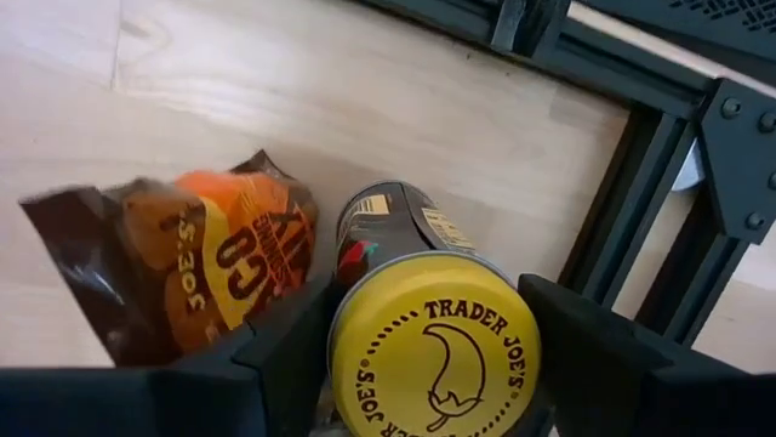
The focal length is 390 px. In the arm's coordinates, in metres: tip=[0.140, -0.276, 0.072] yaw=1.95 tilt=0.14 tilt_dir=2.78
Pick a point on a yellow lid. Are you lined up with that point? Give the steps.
Yellow lid: at (434, 335)
Going straight down, the gripper lands at: (427, 286)
Gap right in the picture ≈ -0.004 m
Gap up in the picture ≈ 0.003 m
Picture right, in the arm's axes = (cos(yaw), sin(yaw)) = (cos(1.95), sin(1.95)) = (-0.370, 0.929)
Picture up, in the arm's axes = (-sin(yaw), cos(yaw)) = (-0.929, -0.370)
Move = gap right × picture right + gap up × picture up = -0.004 × (-0.370, 0.929) + 0.003 × (-0.929, -0.370) = (-0.001, -0.005) m
New position = tip + move = (0.140, -0.276) + (-0.001, -0.005) = (0.139, -0.281) m
Distance to move = √((-0.001)² + (-0.005)²) = 0.005 m
Lined up (within 0.02 m)? 0.005 < 0.02, so yes
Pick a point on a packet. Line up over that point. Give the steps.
Packet: at (178, 254)
Going straight down, the gripper lands at: (427, 286)
Gap right in the picture ≈ -0.056 m
Gap up in the picture ≈ 0.019 m
Picture right, in the arm's axes = (cos(yaw), sin(yaw)) = (cos(1.95), sin(1.95)) = (-0.370, 0.929)
Picture up, in the arm's axes = (-sin(yaw), cos(yaw)) = (-0.929, -0.370)
Move = gap right × picture right + gap up × picture up = -0.056 × (-0.370, 0.929) + 0.019 × (-0.929, -0.370) = (0.003, -0.059) m
New position = tip + move = (0.140, -0.276) + (0.003, -0.059) = (0.143, -0.335) m
Distance to move = √(0.003² + (-0.059)²) = 0.059 m
Lined up to begin with (within 0.02 m)? 0.059 ≥ 0.02, so no
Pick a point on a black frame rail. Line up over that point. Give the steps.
Black frame rail: at (691, 107)
Going straight down, the gripper lands at: (427, 286)
Gap right in the picture ≈ 0.125 m
Gap up in the picture ≈ 0.050 m
Picture right, in the arm's axes = (cos(yaw), sin(yaw)) = (cos(1.95), sin(1.95)) = (-0.370, 0.929)
Picture up, in the arm's axes = (-sin(yaw), cos(yaw)) = (-0.929, -0.370)
Move = gap right × picture right + gap up × picture up = 0.125 × (-0.370, 0.929) + 0.050 × (-0.929, -0.370) = (-0.093, 0.098) m
New position = tip + move = (0.140, -0.276) + (-0.093, 0.098) = (0.047, -0.178) m
Distance to move = √((-0.093)² + 0.098²) = 0.135 m
Lined up to begin with (within 0.02 m)? 0.135 ≥ 0.02, so no
